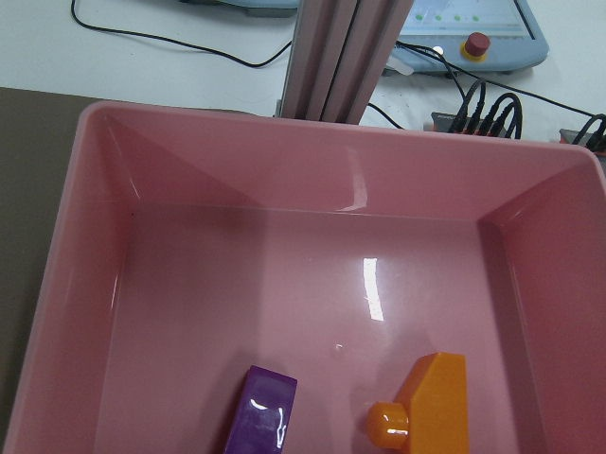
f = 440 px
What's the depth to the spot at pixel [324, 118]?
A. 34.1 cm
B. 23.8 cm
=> A.
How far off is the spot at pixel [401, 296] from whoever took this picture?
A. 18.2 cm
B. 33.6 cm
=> B.
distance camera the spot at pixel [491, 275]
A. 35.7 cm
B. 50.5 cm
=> A.
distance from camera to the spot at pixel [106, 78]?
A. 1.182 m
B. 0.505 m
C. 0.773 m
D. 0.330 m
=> B.
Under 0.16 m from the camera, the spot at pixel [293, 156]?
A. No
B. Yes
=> A.
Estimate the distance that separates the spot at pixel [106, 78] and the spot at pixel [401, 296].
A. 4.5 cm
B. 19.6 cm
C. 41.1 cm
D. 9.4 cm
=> C.
